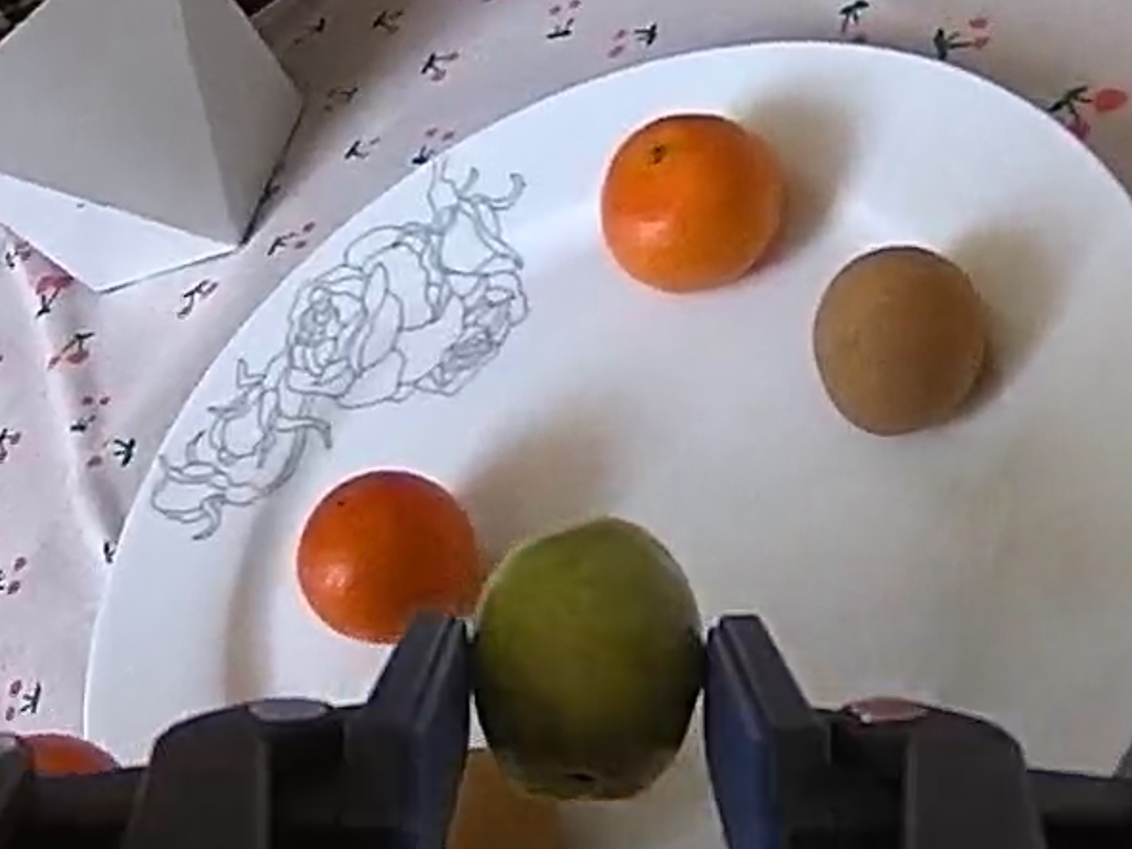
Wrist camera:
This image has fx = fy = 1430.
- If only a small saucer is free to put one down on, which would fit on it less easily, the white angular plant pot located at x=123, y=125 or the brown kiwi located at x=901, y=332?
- the white angular plant pot
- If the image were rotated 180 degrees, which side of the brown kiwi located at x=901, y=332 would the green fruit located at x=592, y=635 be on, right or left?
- right
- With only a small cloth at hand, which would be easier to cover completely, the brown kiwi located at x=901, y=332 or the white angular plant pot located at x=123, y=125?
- the brown kiwi
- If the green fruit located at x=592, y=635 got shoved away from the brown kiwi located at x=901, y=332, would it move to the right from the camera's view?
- no
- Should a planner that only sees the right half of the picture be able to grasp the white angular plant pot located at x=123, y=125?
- no
